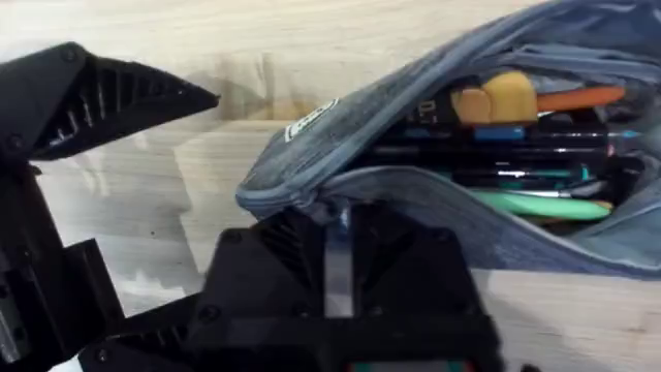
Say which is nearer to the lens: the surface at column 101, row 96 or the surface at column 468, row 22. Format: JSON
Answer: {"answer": "surface at column 101, row 96"}
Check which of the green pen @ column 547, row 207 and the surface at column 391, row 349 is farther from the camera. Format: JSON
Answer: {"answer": "green pen @ column 547, row 207"}
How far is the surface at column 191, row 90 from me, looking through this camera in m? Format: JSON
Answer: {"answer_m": 0.195}
